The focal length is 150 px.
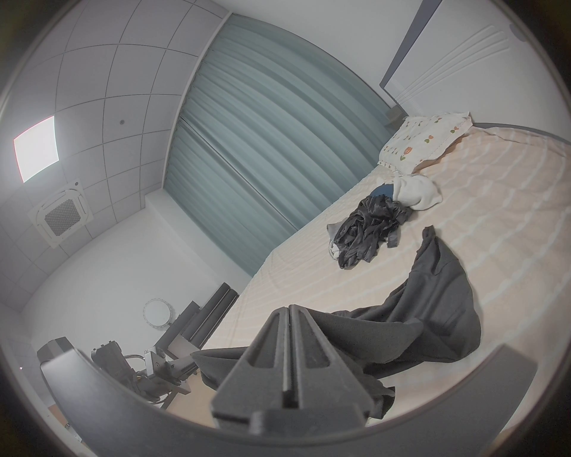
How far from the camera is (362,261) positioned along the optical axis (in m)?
0.48

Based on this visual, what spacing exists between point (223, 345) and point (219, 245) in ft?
8.03

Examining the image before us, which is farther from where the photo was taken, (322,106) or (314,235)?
(322,106)

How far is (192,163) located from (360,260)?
2.71 m

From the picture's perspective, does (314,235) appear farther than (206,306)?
No

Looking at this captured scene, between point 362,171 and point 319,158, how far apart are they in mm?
471

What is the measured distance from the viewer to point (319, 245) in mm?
893

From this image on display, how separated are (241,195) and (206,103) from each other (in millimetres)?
1386

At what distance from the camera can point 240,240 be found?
265.9cm

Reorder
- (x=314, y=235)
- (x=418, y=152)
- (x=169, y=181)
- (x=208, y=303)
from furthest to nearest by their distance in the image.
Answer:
(x=169, y=181)
(x=208, y=303)
(x=314, y=235)
(x=418, y=152)

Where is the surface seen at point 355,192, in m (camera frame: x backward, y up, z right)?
(-1.075, 0.273, 0.526)

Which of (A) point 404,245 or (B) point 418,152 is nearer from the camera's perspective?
(A) point 404,245

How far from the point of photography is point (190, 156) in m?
2.10

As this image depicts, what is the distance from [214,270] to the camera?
2729 mm

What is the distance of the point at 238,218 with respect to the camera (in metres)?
2.40

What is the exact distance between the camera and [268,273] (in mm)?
1289

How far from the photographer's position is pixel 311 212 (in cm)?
188.6

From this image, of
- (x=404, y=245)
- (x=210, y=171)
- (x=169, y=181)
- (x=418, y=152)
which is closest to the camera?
(x=404, y=245)

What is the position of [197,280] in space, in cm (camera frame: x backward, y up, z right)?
(-270.3, -100.4, -171.5)

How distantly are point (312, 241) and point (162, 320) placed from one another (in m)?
2.85

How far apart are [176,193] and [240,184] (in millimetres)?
1725

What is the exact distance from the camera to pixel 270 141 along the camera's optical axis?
160.3 centimetres

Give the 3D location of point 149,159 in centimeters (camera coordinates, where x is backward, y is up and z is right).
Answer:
(-193.1, 118.1, -229.5)
